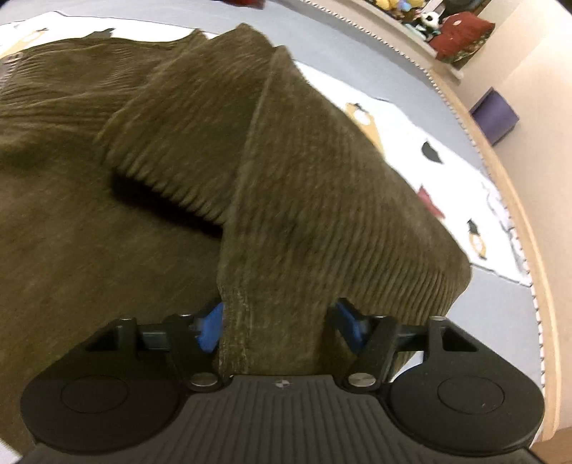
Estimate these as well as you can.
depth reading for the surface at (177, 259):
13 centimetres
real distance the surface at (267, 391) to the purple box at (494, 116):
137 centimetres
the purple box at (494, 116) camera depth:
83 centimetres
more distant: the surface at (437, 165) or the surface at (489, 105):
The surface at (489, 105)
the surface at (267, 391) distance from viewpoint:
5 centimetres
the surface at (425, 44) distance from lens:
87 centimetres
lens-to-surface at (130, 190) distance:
14 centimetres
